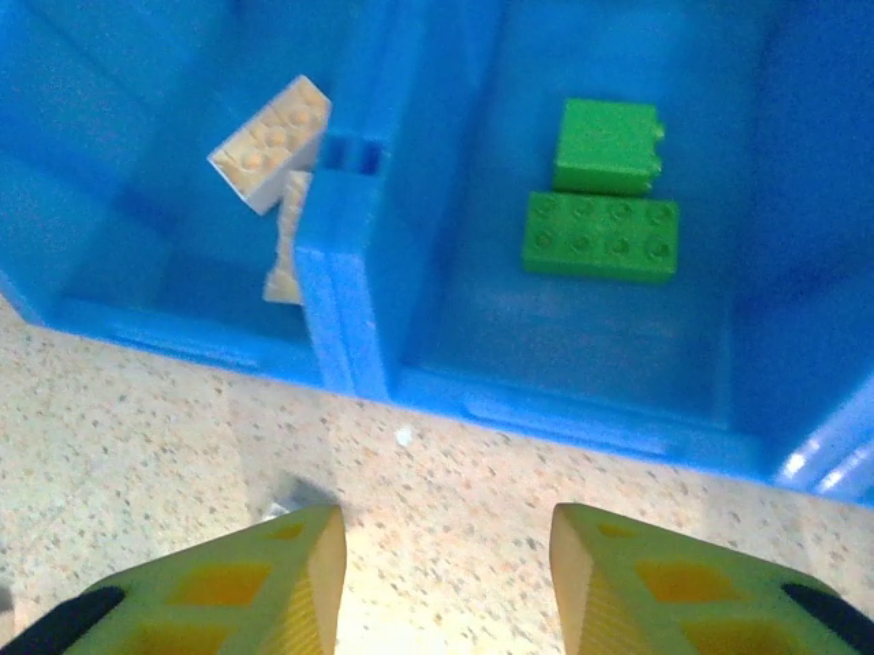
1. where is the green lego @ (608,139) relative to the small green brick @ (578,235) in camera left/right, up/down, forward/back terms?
0.011m to the right, then 0.039m up, then 0.005m back
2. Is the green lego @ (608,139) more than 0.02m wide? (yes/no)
yes
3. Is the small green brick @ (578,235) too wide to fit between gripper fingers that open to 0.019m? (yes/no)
yes
